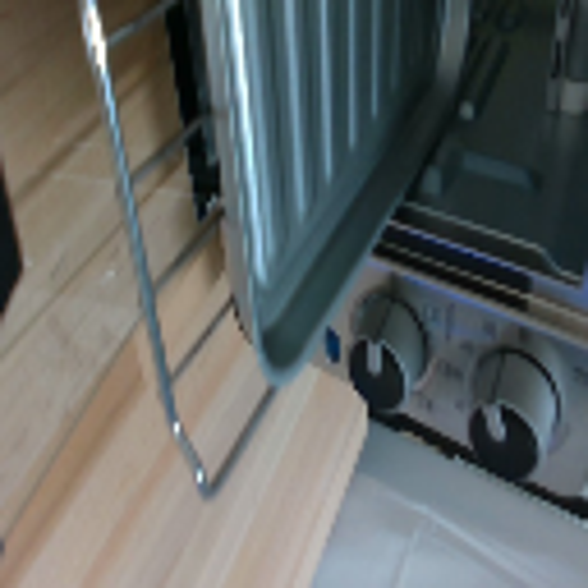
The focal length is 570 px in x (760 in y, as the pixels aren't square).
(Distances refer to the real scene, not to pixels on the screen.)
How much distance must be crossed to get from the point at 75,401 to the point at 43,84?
0.352 feet

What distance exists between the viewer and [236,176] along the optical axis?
0.497 feet

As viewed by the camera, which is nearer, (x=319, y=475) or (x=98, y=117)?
(x=98, y=117)

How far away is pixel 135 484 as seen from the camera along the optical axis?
1.044 ft

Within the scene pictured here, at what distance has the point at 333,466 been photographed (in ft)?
2.082

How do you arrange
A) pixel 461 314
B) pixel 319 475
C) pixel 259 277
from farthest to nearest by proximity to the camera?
1. pixel 319 475
2. pixel 461 314
3. pixel 259 277

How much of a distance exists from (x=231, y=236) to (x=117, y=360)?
146 mm

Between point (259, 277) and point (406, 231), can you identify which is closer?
point (259, 277)

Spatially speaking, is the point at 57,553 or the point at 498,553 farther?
the point at 498,553

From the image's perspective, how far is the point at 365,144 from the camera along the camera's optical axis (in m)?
0.242

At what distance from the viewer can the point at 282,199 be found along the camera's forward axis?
187 millimetres

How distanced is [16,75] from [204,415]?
0.210m

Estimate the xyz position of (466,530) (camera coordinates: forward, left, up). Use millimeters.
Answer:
(719, -215, -224)

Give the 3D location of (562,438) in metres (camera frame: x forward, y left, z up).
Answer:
(0.257, -0.120, -0.049)

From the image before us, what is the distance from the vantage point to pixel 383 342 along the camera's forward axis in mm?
257

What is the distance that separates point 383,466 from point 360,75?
0.605 meters

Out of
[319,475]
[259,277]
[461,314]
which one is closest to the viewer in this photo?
[259,277]

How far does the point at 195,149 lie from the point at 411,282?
0.403ft

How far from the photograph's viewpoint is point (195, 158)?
0.981ft

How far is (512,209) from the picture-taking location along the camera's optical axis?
25.9 cm

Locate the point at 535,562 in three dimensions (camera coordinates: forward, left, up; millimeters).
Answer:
(701, -294, -248)

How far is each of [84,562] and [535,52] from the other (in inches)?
12.69

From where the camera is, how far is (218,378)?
1.243ft
